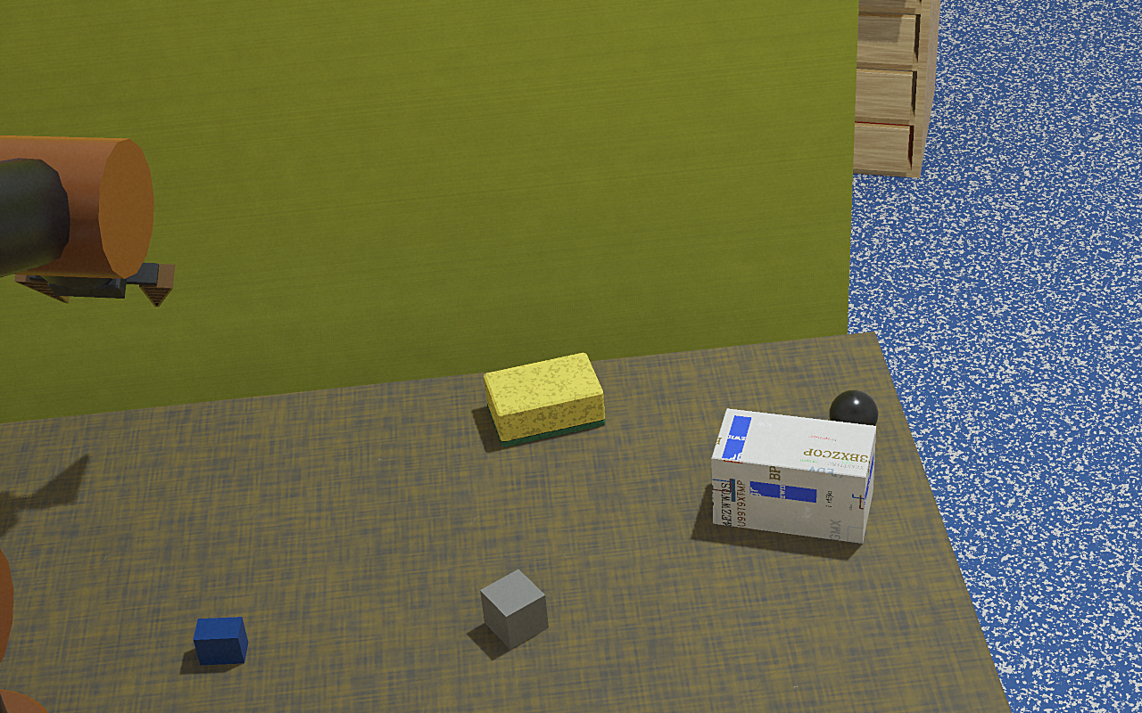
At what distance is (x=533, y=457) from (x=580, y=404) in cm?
6.3

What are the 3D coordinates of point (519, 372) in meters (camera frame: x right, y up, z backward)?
(-0.046, -0.015, -1.666)

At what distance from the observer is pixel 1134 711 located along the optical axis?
2.298 meters

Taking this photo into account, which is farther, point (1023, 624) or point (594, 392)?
point (1023, 624)

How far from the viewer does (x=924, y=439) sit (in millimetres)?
2723

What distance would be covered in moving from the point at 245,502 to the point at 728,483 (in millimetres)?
426

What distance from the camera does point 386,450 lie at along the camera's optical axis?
1.655 m

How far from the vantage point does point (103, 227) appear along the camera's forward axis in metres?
1.335

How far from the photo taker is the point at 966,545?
254.5 cm

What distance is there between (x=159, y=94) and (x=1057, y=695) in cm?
135.3

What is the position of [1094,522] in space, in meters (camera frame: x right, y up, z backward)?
(0.729, -0.232, -2.564)

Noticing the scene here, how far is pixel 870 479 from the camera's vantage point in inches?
60.01

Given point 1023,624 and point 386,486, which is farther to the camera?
point 1023,624

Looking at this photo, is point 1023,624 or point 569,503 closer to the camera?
point 569,503

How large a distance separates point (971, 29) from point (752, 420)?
7.700 ft

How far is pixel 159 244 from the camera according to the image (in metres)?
1.806

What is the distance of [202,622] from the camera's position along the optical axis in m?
1.460

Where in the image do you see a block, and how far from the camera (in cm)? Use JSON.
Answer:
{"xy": [220, 641], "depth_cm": 144.6}
